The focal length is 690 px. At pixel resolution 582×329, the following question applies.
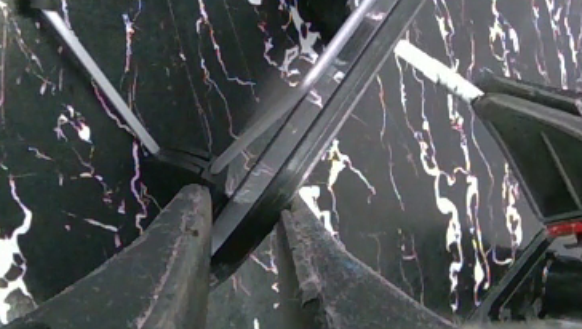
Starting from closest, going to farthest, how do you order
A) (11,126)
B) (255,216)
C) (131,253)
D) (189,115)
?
1. (131,253)
2. (255,216)
3. (11,126)
4. (189,115)

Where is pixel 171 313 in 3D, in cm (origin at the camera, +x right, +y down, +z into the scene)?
(-1.5, 1.9, 8.7)

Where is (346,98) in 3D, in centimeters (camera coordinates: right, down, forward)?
(1.2, -1.4, 14.9)

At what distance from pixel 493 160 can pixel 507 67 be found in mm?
86

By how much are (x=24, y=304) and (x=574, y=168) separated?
27.5 cm

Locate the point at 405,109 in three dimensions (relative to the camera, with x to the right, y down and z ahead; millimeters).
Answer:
(82, -41, 507)

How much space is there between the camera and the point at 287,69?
412mm

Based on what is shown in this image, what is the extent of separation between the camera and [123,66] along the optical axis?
1.063 ft

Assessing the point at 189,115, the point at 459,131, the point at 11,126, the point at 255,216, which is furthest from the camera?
the point at 459,131

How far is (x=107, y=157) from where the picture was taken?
322 millimetres

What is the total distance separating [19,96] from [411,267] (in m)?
0.331

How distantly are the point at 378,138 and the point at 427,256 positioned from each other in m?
0.115

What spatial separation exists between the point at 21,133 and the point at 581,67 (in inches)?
25.43

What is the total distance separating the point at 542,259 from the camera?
67.1 cm

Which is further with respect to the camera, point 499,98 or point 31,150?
point 499,98

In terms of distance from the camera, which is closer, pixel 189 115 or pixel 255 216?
pixel 255 216

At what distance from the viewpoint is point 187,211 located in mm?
125

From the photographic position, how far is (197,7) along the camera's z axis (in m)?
0.357

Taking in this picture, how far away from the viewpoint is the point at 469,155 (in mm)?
584

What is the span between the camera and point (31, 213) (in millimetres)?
294

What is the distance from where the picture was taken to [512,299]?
63.9cm

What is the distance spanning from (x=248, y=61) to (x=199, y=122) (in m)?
0.050
